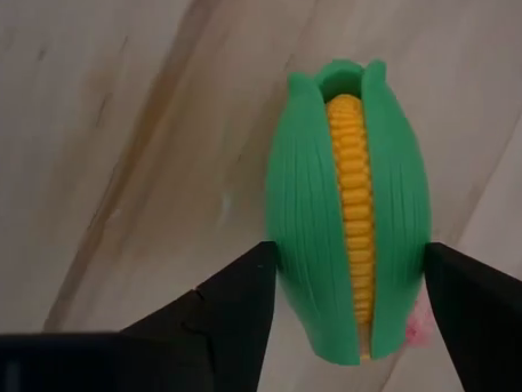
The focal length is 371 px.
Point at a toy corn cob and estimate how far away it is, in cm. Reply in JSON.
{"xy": [348, 223], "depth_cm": 9.7}
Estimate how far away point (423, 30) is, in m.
0.140
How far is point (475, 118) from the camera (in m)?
0.159
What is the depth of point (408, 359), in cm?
17.6
